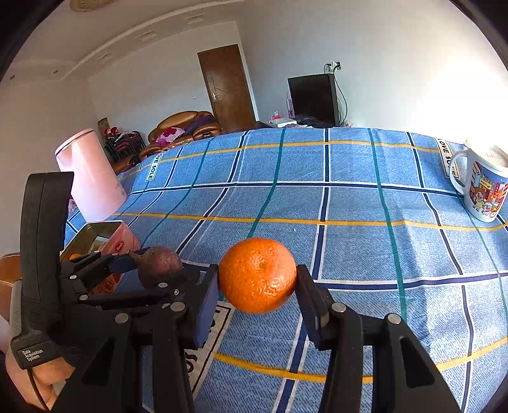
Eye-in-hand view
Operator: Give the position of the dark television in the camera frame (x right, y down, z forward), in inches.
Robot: 19.2, -42.2, 54.1
